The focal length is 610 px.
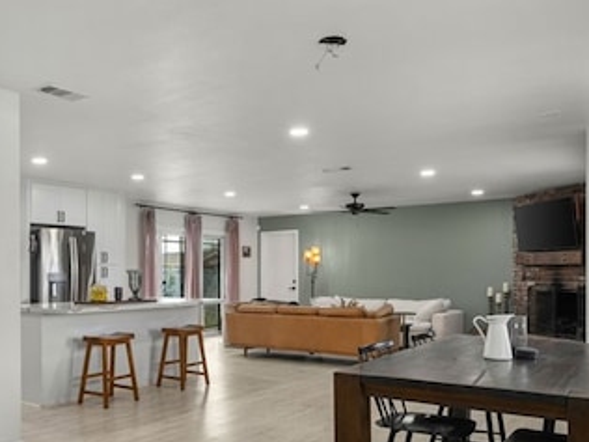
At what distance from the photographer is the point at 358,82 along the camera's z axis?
430cm

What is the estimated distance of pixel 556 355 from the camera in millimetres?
3748

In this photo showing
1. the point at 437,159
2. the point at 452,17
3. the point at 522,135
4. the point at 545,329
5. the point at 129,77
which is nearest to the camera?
the point at 452,17

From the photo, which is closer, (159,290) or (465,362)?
(465,362)

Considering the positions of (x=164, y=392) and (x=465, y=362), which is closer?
(x=465, y=362)

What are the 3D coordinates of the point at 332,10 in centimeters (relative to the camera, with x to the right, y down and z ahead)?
(16, -99, 311)

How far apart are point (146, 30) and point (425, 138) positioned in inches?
141

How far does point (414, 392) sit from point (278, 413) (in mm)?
2989

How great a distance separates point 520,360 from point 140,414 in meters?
3.26

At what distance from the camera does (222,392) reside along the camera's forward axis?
6.42 meters

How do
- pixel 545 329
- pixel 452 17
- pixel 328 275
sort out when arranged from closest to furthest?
pixel 452 17, pixel 545 329, pixel 328 275

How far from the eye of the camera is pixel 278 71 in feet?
13.0

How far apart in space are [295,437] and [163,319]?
282cm

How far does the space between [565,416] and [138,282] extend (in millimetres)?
7335

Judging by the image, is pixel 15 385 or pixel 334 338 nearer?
pixel 15 385

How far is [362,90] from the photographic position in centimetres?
447

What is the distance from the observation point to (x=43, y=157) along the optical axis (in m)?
6.47

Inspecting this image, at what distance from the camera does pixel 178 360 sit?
6.90 m

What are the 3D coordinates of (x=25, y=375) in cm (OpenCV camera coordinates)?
(-265, 153, 561)

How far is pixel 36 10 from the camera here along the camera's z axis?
288 cm

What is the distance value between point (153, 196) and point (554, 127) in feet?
19.6

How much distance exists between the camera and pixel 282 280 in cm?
1353

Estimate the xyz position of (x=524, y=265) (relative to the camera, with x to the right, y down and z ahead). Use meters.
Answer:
(3.64, 0.78, 10.72)
